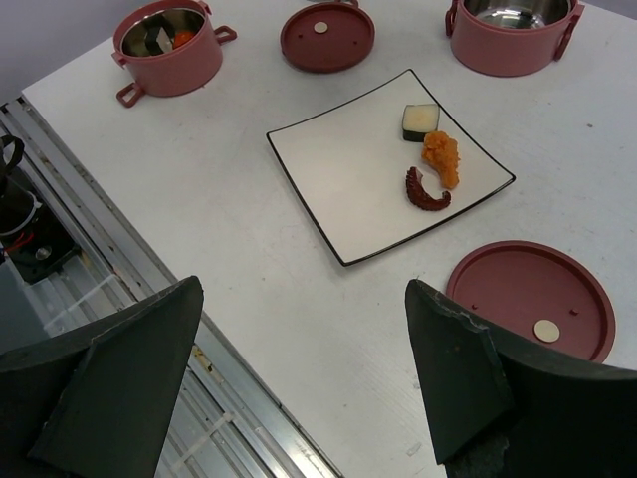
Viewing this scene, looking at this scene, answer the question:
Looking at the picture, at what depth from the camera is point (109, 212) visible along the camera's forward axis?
19.95 inches

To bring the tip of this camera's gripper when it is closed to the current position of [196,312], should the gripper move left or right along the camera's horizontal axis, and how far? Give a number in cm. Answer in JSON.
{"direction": "left", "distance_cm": 3.9}

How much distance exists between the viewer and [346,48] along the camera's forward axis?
0.585m

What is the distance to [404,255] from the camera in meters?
0.419

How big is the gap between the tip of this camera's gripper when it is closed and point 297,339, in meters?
0.253

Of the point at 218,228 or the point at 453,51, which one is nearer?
the point at 218,228

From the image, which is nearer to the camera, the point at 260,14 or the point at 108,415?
the point at 108,415

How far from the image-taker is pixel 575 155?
1.486 ft

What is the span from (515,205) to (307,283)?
0.247 metres

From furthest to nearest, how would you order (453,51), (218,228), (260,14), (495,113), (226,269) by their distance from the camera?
(260,14) → (453,51) → (495,113) → (218,228) → (226,269)

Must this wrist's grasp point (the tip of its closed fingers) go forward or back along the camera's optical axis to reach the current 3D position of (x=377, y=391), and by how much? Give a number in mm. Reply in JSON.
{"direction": "forward", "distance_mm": 208}

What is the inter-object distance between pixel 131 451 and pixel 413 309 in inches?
3.74

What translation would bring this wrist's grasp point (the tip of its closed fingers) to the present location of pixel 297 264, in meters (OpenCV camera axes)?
(-0.018, 0.005, 0.280)

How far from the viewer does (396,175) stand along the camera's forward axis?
459 millimetres

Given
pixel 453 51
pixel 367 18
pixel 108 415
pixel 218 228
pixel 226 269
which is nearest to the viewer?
pixel 108 415

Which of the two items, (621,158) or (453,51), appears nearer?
(621,158)

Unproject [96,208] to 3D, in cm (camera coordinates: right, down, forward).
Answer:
(-29.5, -4.8, 51.3)

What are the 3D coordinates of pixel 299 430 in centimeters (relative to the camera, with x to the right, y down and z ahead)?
(-1.8, 17.0, 35.5)

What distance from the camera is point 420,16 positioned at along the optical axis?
23.94 inches

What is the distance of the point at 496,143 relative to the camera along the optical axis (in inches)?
18.68

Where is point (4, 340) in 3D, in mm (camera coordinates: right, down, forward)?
(-353, 107, 433)

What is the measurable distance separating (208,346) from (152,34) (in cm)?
49.3

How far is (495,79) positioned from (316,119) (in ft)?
0.828

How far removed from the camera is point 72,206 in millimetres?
519

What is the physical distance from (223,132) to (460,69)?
0.344 m

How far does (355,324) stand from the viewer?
0.390 metres
